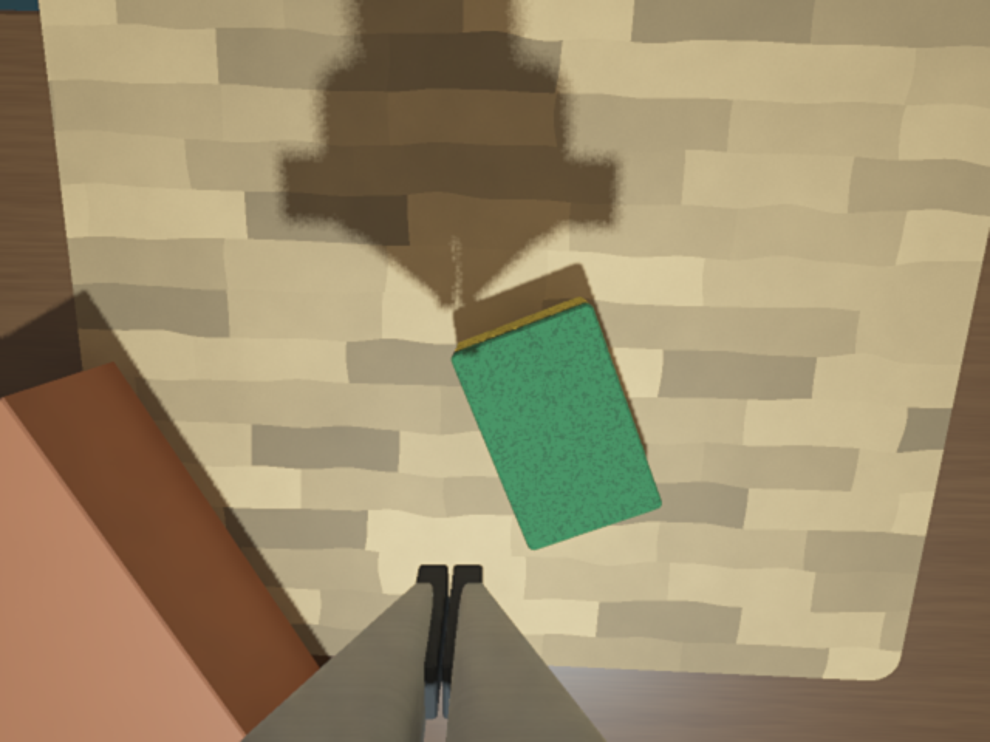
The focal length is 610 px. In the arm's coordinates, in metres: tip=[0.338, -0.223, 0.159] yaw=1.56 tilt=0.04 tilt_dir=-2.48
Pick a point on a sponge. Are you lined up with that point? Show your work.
Sponge: at (556, 424)
Where the gripper would land: (476, 433)
Error right in the image ≈ 0.032 m
Error up in the image ≈ 0.013 m
Image right, in the arm's axes = (cos(yaw), sin(yaw)) = (cos(1.56), sin(1.56)) = (0.011, 1.000)
Image up, in the arm's axes = (-sin(yaw), cos(yaw)) = (-1.000, 0.011)
Move = error right × image right + error up × image up = 0.032 × (0.011, 1.000) + 0.013 × (-1.000, 0.011) = (-0.013, 0.032) m
Goal = tip + move = (0.338, -0.223) + (-0.013, 0.032) = (0.325, -0.191) m
Distance to move = √((-0.013)² + 0.032²) = 0.035 m
Lined up (within 0.02 m)? 0.035 ≥ 0.02, so no
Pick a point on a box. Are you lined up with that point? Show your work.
Box: at (124, 583)
Where the gripper would land: (476, 433)
Error right in the image ≈ -0.122 m
Error up in the image ≈ -0.037 m
Image right, in the arm's axes = (cos(yaw), sin(yaw)) = (cos(1.56), sin(1.56)) = (0.011, 1.000)
Image up, in the arm's axes = (-sin(yaw), cos(yaw)) = (-1.000, 0.011)
Move = error right × image right + error up × image up = -0.122 × (0.011, 1.000) + (-0.037) × (-1.000, 0.011) = (0.036, -0.122) m
Goal = tip + move = (0.338, -0.223) + (0.036, -0.122) = (0.374, -0.345) m
Distance to move = √(0.036² + (-0.122)²) = 0.127 m
Lined up (within 0.02 m)? 0.127 ≥ 0.02, so no
